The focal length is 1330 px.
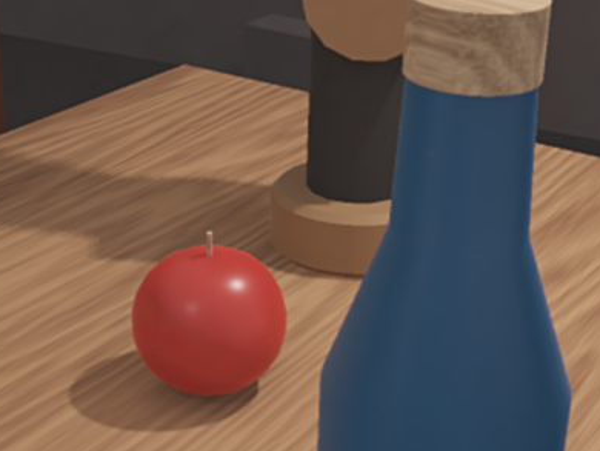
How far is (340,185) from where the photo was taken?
2.234 ft

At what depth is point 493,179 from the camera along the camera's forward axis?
27.8 centimetres

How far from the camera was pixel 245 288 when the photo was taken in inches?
21.49

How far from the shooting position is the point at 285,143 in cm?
86.4

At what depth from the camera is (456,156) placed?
27.6cm

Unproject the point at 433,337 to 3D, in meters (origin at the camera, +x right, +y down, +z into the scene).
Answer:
(0.029, 0.024, 0.286)

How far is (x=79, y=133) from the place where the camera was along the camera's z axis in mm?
870

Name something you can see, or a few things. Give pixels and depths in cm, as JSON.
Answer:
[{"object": "bottle", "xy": [443, 397], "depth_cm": 28.6}]

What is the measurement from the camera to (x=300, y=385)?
1.908 feet

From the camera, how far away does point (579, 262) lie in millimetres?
709
